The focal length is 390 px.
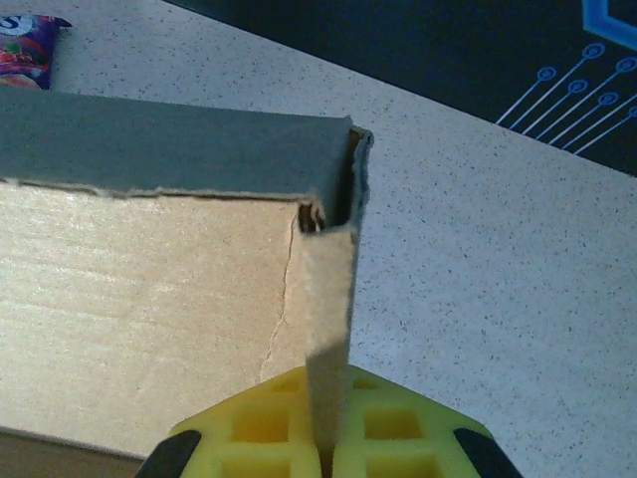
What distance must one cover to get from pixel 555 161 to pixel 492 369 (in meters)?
0.28

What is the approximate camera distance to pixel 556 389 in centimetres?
38.9

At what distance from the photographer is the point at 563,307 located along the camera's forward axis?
1.376ft

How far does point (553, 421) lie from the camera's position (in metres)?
0.38

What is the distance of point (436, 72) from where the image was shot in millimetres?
436

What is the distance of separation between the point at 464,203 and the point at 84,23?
0.46 meters

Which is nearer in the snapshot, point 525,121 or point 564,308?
point 564,308

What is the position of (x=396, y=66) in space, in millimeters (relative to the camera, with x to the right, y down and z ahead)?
(88, -202, 443)

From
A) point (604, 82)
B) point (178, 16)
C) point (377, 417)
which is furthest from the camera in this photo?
point (178, 16)

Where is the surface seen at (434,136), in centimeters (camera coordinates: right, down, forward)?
(13.4, -12.4, 45.6)

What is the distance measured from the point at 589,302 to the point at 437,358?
0.20 meters

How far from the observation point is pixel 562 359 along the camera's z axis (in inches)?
15.76

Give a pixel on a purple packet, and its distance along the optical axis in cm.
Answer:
[25,40], 35.6 cm

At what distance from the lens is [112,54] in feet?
1.34

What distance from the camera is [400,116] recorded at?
1.496 ft

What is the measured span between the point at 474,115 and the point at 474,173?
82mm

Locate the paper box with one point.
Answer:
[149, 300]

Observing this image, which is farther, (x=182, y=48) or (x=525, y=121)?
(x=525, y=121)

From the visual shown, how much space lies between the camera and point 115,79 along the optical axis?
401mm
